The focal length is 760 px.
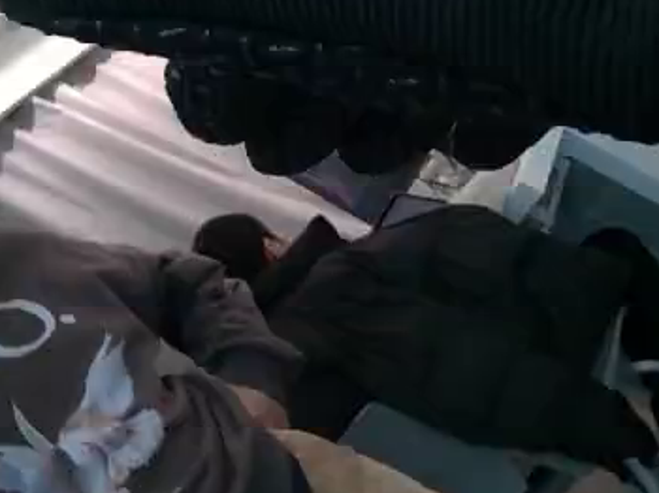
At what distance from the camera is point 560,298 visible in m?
1.258

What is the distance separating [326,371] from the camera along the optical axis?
132.0 cm

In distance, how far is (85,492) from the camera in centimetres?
57.4

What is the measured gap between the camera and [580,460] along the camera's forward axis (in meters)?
1.251

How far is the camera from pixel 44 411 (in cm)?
59.3

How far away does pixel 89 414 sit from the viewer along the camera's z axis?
1.979ft

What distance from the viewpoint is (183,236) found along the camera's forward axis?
10.825 feet

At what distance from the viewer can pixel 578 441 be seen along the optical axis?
119.6 cm

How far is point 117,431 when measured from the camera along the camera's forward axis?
0.604m
